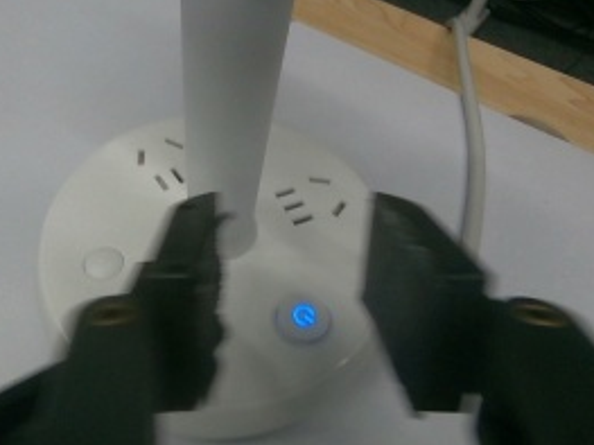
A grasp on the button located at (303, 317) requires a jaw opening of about 16 millimeters.
